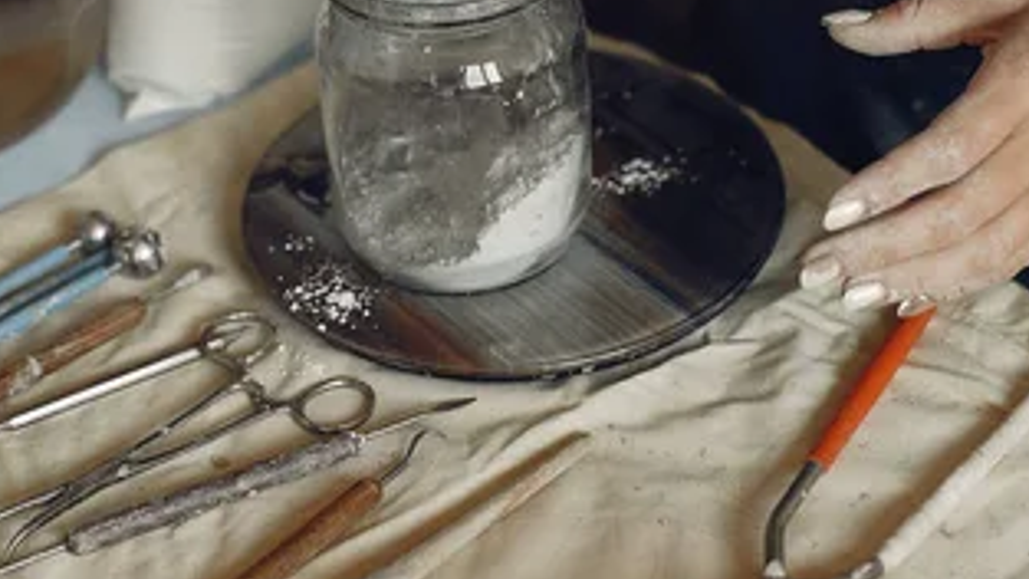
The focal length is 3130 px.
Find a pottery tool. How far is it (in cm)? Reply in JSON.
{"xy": [215, 491], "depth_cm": 102.7}
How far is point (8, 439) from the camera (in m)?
1.062
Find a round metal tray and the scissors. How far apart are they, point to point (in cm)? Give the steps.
Round metal tray: pixel (599, 284), depth ≈ 110.3 cm
Scissors: pixel (149, 452), depth ≈ 105.2 cm
Gap across the image ≈ 16.3 cm
Depth gap = 110.3 - 105.2 = 5.1 cm
Total distance = √(gap across the image² + depth gap²) = √(16.3² + 5.1²) = 17.1 cm
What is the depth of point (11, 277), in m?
1.129
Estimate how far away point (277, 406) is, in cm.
106.4
